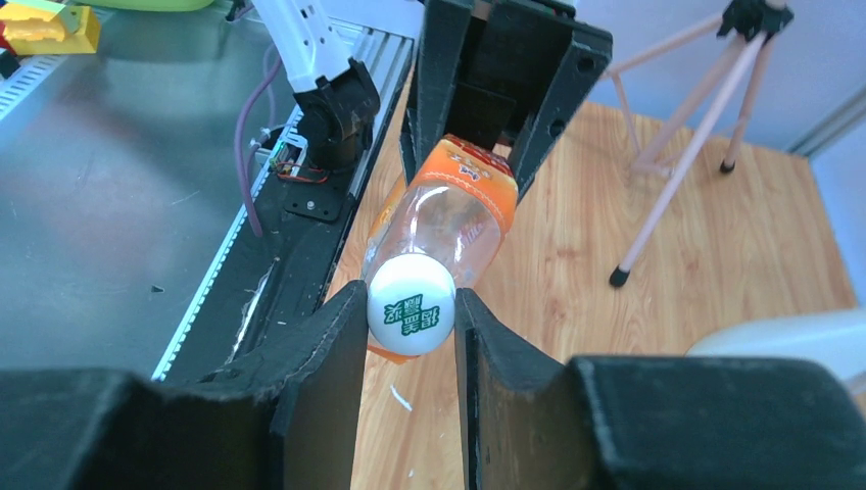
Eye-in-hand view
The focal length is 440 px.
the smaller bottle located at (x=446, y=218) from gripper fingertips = 3.8 cm
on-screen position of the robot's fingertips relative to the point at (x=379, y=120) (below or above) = below
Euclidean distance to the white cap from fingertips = 0.9 cm
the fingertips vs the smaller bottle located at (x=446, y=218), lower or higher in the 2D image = lower
